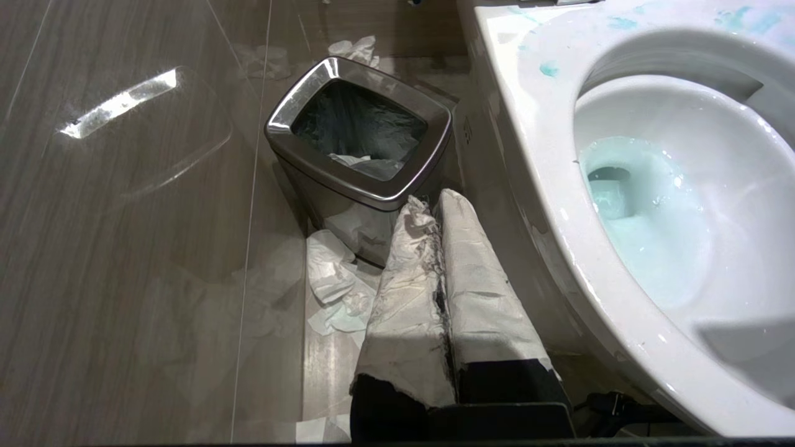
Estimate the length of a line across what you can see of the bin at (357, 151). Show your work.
Physical span ≈ 25.8 cm
Edge pixels: (281, 100), (422, 195)
Span in pixels = √((422 − 281)² + (195 − 100)²) = 170 px
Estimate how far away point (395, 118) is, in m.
0.62
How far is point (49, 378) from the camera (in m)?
0.23
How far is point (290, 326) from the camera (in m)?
0.68
